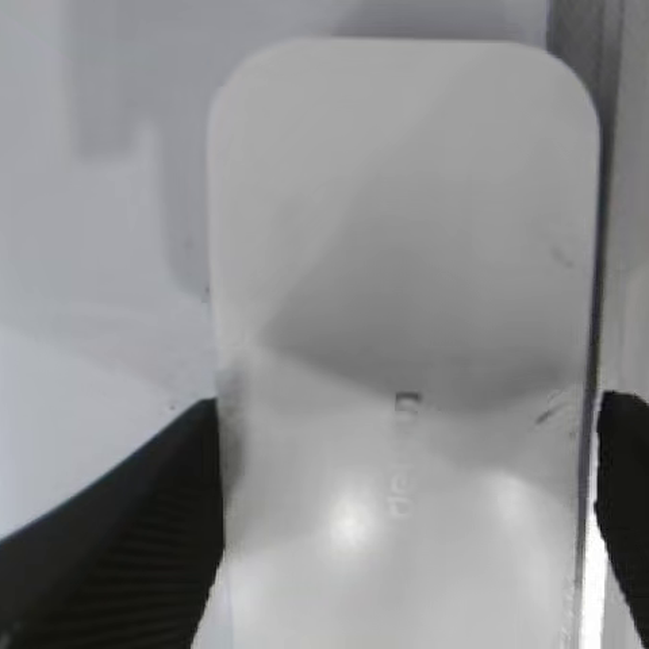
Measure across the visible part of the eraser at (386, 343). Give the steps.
Real span ≈ 6.0 cm
Endpoints: (218, 343), (587, 343)
Span in the image = 587 − 218 = 369 px
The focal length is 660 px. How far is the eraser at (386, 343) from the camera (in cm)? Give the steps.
Depth = focal length × real span / span in the image = 660 × 6.0 / 369 = 10.7 cm
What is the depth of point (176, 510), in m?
0.093
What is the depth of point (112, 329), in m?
0.137
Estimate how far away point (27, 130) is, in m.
0.127
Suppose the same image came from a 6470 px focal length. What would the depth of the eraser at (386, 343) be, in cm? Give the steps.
Depth = focal length × real span / span in the image = 6470 × 6.0 / 369 = 105.2 cm
